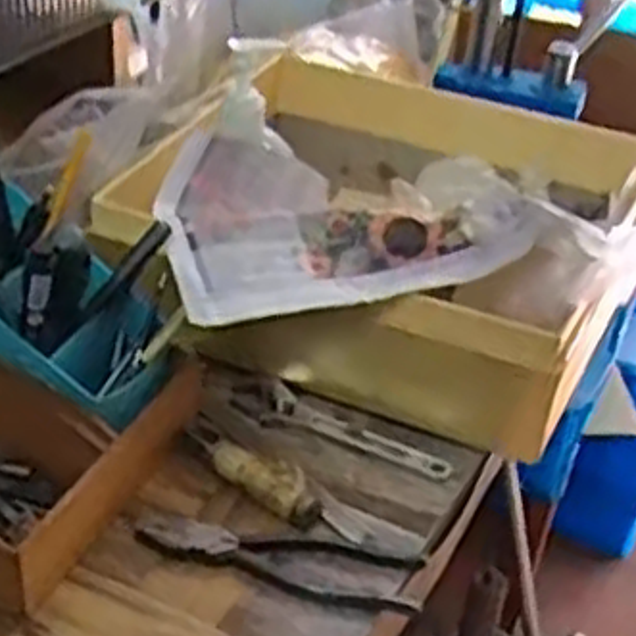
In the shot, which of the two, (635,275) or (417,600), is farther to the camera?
(635,275)

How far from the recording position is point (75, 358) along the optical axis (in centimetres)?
71.0

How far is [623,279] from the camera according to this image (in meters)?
0.690

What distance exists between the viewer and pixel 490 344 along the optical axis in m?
0.687

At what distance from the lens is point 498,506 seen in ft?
3.600

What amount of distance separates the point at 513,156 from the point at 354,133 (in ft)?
0.415

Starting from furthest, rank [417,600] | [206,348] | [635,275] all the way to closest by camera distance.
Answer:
[206,348] → [635,275] → [417,600]

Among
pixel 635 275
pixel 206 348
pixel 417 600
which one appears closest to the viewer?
pixel 417 600

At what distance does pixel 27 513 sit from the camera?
62.9cm

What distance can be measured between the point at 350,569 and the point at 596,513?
114.1 cm

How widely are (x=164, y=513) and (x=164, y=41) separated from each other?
1018 mm

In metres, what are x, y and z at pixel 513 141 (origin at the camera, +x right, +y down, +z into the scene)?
(0.145, -0.130, 0.925)

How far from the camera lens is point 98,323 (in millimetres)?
712

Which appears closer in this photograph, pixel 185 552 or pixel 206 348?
pixel 185 552

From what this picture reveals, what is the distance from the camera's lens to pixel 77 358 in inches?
27.96

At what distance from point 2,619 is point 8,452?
117 mm

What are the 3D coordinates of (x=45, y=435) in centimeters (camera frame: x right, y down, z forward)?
(-15.3, 6.5, 65.1)

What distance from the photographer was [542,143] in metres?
0.915

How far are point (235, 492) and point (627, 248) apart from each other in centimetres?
26.0

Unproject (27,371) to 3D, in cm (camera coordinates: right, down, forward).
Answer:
(-15.9, 2.9, 63.8)

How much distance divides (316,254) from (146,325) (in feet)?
0.357

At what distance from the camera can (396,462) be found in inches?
28.19

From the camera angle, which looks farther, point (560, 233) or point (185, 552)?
point (560, 233)
